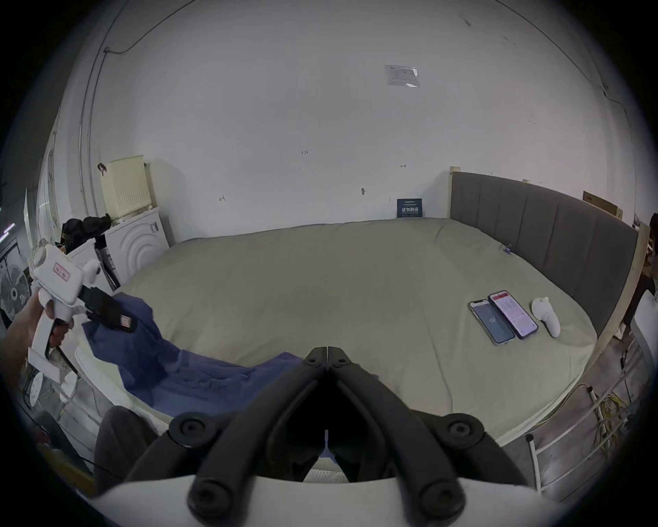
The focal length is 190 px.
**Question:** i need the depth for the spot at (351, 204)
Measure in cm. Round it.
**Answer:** 121 centimeters

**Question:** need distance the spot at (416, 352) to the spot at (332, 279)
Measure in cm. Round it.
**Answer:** 33 centimeters

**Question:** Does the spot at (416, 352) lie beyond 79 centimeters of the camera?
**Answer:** No

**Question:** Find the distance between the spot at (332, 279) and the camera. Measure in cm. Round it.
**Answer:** 60 centimeters

